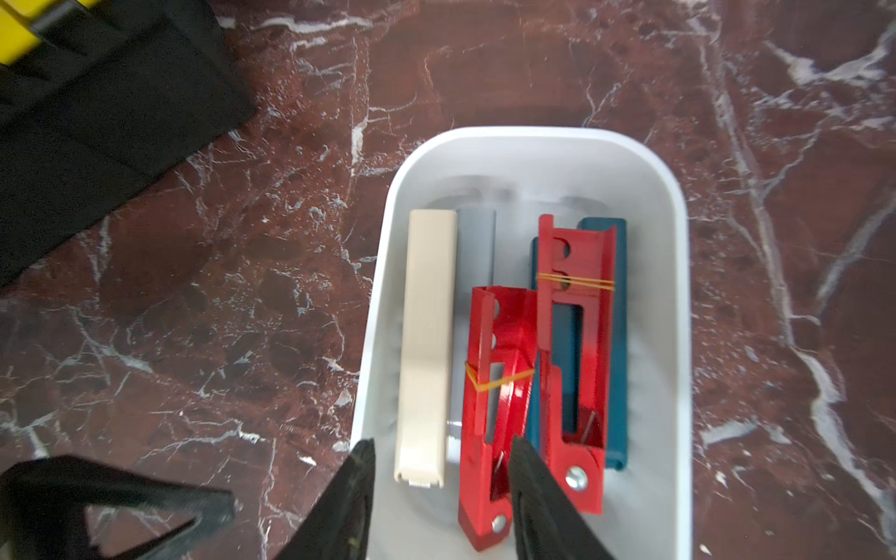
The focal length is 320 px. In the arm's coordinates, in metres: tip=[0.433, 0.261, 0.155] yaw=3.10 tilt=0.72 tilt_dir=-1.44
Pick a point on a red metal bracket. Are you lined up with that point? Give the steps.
Red metal bracket: pixel (577, 253)
Going straight down, the gripper lands at: (464, 410)
Gap right in the picture ≈ 0.069 m
Gap up in the picture ≈ 0.088 m
Picture right, in the arm's axes = (cos(yaw), sin(yaw)) = (cos(3.10), sin(3.10)) = (-0.999, 0.042)
Picture up, in the arm's axes = (-sin(yaw), cos(yaw)) = (-0.042, -0.999)
Move = gap right × picture right + gap up × picture up = 0.069 × (-0.999, 0.042) + 0.088 × (-0.042, -0.999) = (-0.073, -0.085) m
Target = tip + move = (0.433, 0.261) + (-0.073, -0.085) = (0.360, 0.176) m
Distance to move = √((-0.073)² + (-0.085)²) = 0.112 m
Lined up (within 0.02 m)? 0.112 ≥ 0.02, so no
